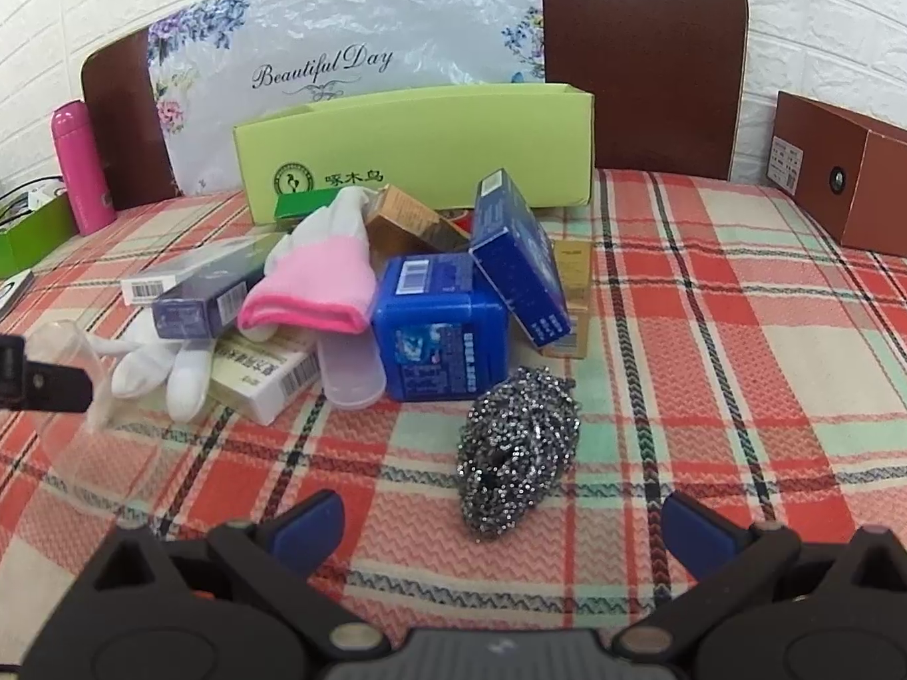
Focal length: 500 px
Would you say the steel scourer or the checked tablecloth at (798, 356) is farther from the camera? The checked tablecloth.
Grasp planning: width of the steel scourer, in inches? 1.7 inches.
How far is the light-green box from me, looking through this camera, in inches? 13.2 inches.
What's the overall length of the steel scourer, in inches? 2.4 inches.
